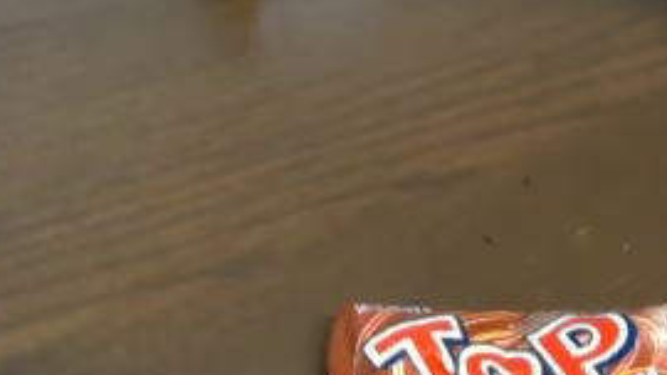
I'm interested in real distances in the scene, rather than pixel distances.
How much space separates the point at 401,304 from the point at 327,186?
7.1cm

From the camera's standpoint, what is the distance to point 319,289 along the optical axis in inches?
11.74

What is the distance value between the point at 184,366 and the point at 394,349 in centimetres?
7.4

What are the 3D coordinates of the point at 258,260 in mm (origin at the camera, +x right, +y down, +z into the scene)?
(-28, 28, 312)

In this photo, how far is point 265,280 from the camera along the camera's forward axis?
1.000ft

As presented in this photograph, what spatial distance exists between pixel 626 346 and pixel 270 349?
121mm

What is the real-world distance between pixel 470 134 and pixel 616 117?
0.069 meters

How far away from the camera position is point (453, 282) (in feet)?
0.969

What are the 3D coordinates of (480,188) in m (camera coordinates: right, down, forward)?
(0.062, 0.001, 0.331)

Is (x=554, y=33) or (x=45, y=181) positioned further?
(x=554, y=33)

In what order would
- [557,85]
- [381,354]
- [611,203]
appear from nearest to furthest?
[381,354] < [611,203] < [557,85]

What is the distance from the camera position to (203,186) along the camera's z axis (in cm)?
34.5

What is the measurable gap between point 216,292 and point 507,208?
0.390 feet

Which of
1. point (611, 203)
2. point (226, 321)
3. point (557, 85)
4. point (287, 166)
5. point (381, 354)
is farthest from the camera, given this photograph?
point (557, 85)

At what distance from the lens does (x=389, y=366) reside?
25.4cm

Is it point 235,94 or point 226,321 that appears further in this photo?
point 235,94

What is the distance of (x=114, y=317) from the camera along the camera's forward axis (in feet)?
0.977

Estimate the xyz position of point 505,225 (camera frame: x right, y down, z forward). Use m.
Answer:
(0.069, 0.015, 0.314)

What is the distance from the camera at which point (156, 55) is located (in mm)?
419

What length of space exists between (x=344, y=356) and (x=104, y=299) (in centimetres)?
9.6

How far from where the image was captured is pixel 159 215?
334 millimetres

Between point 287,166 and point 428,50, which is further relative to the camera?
point 428,50

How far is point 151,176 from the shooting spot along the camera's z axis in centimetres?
35.3
